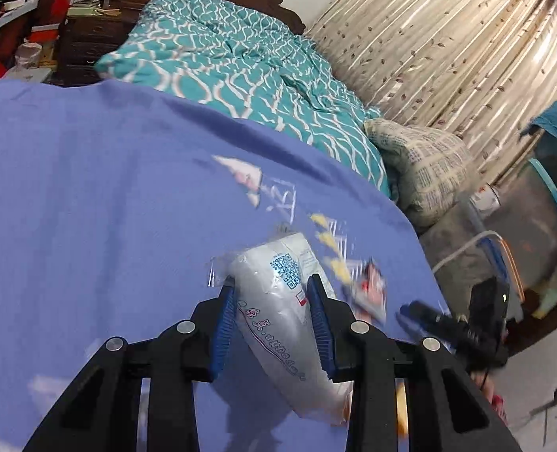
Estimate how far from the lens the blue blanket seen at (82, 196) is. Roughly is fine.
7 in
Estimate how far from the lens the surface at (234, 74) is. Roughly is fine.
26 in
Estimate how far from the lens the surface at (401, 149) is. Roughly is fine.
28 in
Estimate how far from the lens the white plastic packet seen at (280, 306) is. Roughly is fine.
4 in
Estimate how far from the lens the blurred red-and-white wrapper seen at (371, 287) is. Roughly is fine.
12 in
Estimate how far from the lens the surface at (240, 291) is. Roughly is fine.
4 in
